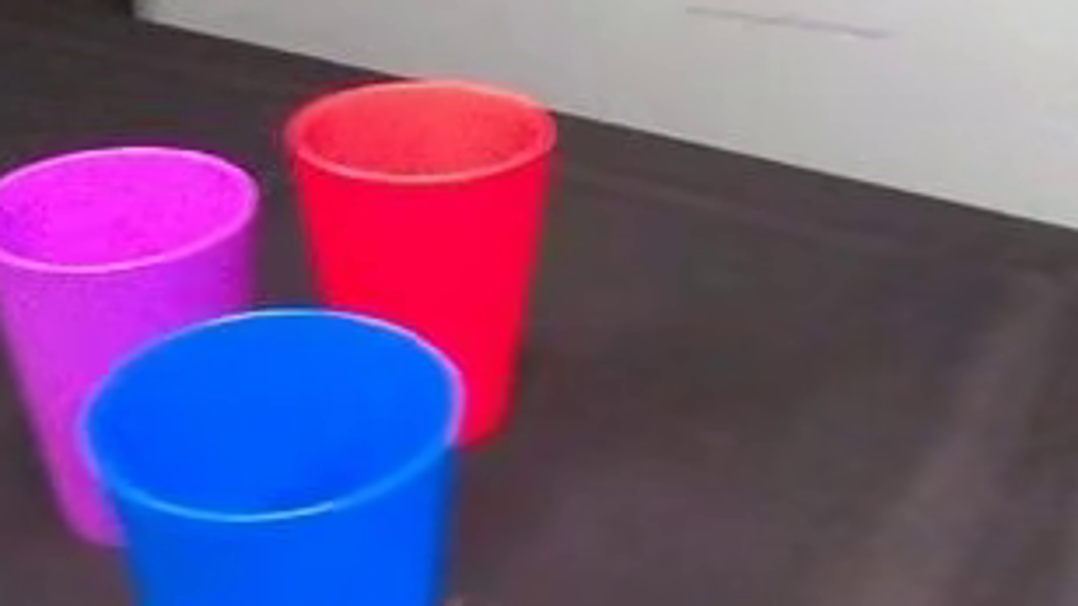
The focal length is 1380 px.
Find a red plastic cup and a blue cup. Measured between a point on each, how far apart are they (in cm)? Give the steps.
Red plastic cup: at (397, 187), depth ≈ 31.2 cm
Blue cup: at (267, 450), depth ≈ 27.0 cm
Gap in the image plane ≈ 6.2 cm
Depth gap = 31.2 − 27.0 = 4.2 cm
Straight-line distance = √(gap in the image plane² + depth gap²) = √(6.2² + 4.2²) = 7.5 cm
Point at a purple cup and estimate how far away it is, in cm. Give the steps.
Location: (148, 215)
Edges: (16, 374), (250, 292)
Size in pixels = √((250 − 16)² + (374 − 292)²) = 248 px
Real size ≈ 5.6 cm
Depth = focal length × real size ÷ size in pixels = 1380 × 5.6 ÷ 248 = 31.2 cm
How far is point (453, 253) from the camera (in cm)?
32.2
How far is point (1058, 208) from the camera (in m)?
0.738
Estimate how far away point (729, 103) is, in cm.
82.7
